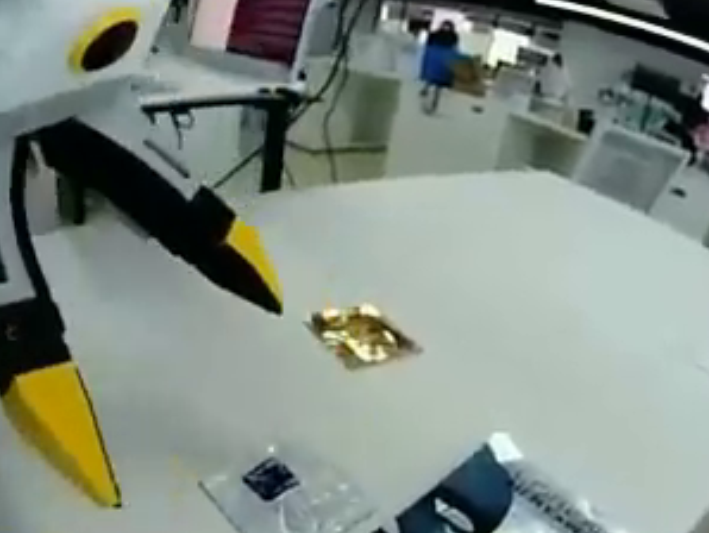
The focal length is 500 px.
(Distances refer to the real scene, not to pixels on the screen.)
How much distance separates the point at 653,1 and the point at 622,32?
1.778 feet

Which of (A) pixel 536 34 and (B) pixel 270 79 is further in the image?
(A) pixel 536 34

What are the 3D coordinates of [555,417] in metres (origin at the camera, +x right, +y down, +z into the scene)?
(0.137, 0.100, 0.312)

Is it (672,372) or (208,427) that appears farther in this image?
(672,372)

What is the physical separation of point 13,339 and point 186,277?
0.289 m

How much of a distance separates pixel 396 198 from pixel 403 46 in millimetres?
2923

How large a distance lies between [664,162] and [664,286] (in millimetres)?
1375

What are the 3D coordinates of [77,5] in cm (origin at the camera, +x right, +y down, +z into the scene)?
(-7.9, -7.8, 11.6)

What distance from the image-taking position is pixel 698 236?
1.952 m

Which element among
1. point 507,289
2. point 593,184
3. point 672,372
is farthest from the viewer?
point 593,184

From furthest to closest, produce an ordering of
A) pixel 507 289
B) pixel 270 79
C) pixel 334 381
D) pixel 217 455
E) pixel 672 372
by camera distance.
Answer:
pixel 270 79 > pixel 507 289 > pixel 672 372 > pixel 334 381 > pixel 217 455

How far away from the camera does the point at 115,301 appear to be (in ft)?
1.163

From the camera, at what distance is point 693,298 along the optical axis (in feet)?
1.907

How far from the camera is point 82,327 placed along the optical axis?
0.318 m

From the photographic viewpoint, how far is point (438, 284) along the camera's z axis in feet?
1.524

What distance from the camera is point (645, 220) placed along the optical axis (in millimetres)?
941

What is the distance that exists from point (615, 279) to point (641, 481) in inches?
14.35

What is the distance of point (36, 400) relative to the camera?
0.114 meters

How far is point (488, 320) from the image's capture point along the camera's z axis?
421 mm

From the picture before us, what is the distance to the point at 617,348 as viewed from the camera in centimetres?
41.4

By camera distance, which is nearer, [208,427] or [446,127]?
[208,427]

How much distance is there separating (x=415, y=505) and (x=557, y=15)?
5.719 m

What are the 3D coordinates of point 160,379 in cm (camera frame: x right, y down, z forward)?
(-11.8, 6.7, 28.5)
